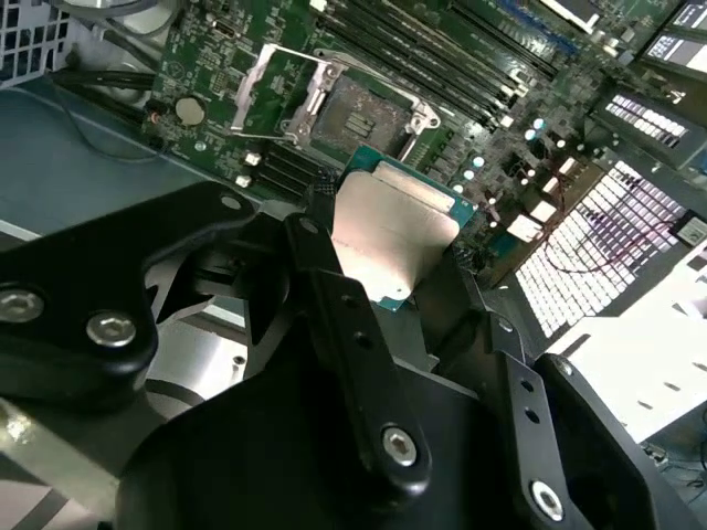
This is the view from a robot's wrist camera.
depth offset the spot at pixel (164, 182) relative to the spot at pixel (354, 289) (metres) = 0.22
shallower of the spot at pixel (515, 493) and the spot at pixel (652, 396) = spot at pixel (515, 493)
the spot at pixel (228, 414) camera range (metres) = 0.06
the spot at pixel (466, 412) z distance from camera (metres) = 0.08
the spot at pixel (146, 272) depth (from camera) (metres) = 0.08
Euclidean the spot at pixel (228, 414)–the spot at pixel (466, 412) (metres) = 0.05
